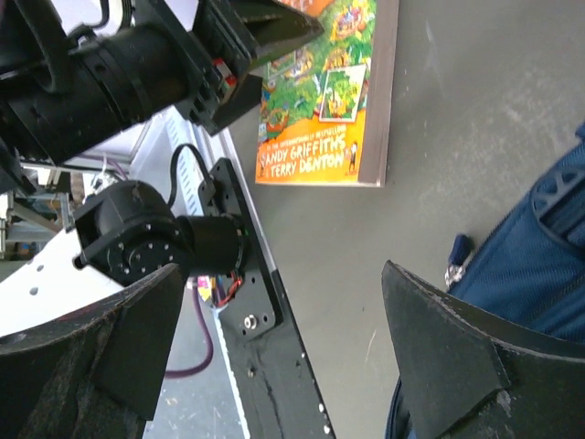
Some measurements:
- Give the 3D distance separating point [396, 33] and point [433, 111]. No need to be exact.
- 7cm
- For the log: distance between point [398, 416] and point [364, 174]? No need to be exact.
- 15cm
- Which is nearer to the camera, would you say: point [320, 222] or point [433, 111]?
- point [433, 111]
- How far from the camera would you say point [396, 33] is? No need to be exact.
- 26cm
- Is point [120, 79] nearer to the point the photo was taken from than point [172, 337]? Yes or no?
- no
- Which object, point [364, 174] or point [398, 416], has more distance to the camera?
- point [364, 174]
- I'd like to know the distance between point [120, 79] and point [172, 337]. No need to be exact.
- 17cm
